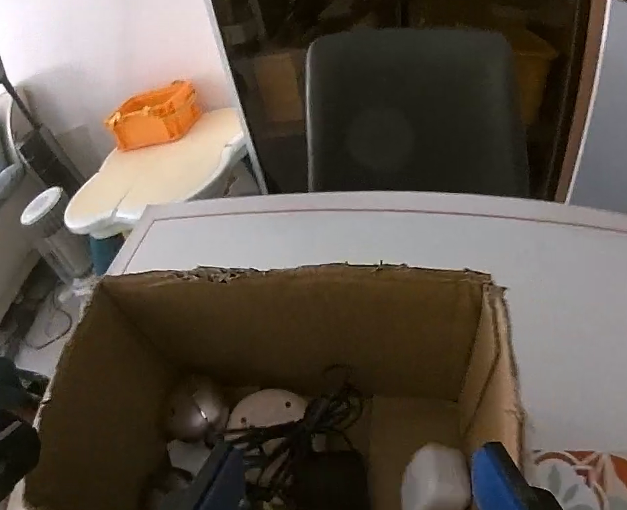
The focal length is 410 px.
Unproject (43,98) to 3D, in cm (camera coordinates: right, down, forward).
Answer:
(-119.6, -76.2, 146.7)

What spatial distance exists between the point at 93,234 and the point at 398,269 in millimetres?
1189

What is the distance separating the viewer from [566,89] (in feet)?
2.693

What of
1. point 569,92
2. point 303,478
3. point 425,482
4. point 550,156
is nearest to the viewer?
point 425,482

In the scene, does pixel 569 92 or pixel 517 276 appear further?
pixel 569 92

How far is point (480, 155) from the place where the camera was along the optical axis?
68.8 centimetres

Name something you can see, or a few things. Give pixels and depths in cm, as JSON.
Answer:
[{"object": "white adapter", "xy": [435, 489], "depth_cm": 18.5}, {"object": "box", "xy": [284, 344], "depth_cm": 25.6}]

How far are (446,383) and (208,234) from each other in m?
0.340

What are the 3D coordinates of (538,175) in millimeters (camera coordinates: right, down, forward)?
(630, -256, 1055)

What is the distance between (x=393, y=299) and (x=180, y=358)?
17.3 cm

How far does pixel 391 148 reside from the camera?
716 millimetres

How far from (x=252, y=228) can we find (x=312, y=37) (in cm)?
70.6

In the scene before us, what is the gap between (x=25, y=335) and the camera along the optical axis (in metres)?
1.538

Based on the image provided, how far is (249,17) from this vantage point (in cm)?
90.6

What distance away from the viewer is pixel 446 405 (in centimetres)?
27.7

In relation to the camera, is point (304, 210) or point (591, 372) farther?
point (304, 210)

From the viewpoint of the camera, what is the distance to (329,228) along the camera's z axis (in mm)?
458

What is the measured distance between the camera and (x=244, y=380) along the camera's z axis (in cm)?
30.6
